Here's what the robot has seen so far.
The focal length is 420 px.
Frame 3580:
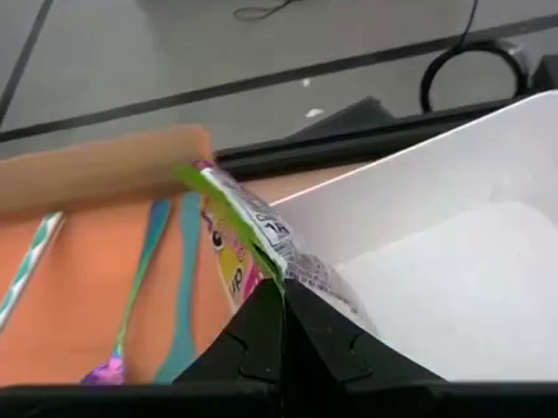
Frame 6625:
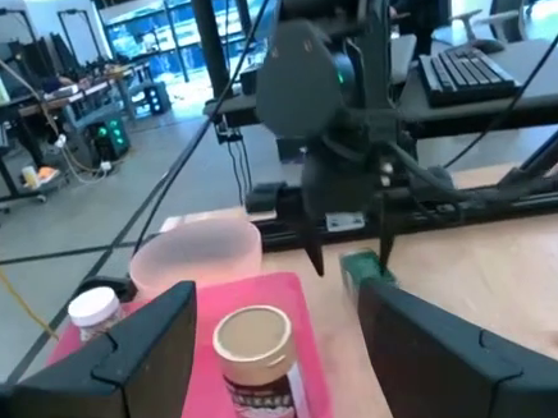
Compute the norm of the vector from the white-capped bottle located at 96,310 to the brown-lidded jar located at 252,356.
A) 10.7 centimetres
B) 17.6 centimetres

B

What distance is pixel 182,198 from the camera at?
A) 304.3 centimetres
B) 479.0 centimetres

A

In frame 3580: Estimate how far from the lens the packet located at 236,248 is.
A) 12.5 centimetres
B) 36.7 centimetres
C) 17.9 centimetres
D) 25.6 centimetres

A

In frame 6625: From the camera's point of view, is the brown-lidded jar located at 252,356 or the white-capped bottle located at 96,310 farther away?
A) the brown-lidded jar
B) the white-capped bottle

B

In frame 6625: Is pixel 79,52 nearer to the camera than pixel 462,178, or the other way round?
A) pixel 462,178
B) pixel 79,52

A

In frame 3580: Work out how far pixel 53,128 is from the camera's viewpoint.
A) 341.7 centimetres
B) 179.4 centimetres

B

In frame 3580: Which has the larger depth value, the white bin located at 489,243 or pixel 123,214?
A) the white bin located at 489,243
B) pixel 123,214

B

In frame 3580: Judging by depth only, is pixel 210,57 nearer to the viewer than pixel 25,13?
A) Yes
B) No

A

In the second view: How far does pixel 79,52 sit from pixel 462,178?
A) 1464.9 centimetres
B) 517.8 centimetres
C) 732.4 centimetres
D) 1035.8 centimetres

B

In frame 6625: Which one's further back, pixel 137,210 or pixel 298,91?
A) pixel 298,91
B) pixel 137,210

B

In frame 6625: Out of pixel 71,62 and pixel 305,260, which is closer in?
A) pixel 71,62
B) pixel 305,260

B

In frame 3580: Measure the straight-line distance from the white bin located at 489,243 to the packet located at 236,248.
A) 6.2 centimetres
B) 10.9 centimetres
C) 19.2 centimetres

C

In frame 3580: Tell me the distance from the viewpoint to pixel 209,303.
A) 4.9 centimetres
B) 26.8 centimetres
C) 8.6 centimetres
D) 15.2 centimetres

B

